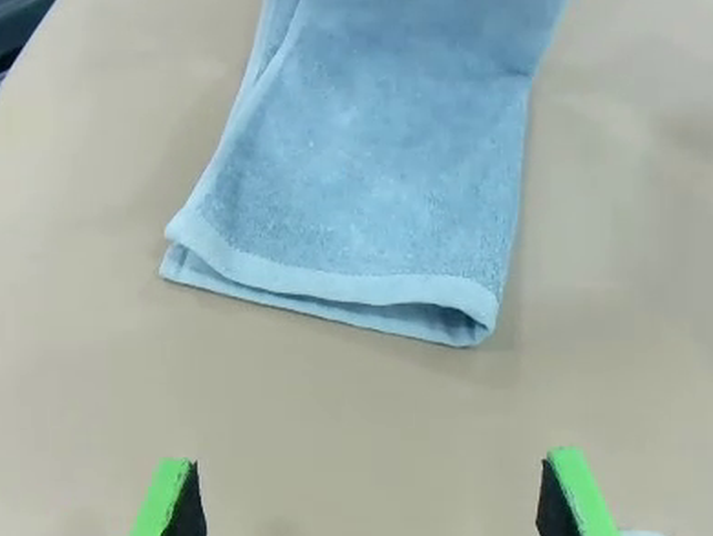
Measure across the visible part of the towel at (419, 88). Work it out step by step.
Actual size ≈ 17.5 cm
Edges: (254, 48), (526, 115)
Size in the image = √((526 − 254)² + (115 − 48)²) = 280 px
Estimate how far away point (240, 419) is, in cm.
28.4
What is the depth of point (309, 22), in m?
0.384
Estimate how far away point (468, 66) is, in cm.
39.5
